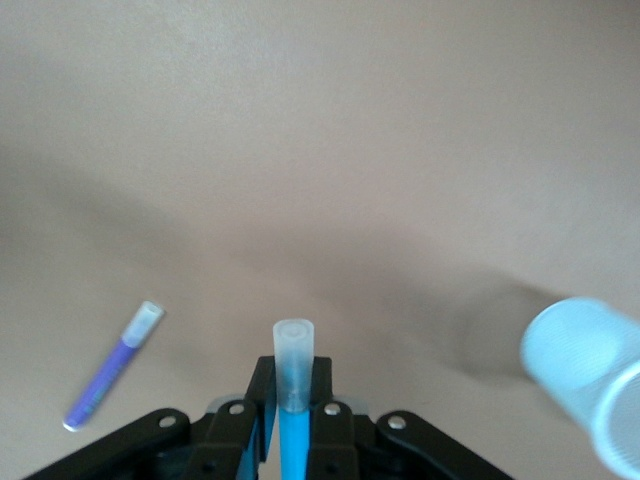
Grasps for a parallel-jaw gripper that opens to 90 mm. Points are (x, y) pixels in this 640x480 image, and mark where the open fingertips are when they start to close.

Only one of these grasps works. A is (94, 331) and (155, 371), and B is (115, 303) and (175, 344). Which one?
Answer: A

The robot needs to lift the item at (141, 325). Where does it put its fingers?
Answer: [[94, 355], [133, 379]]

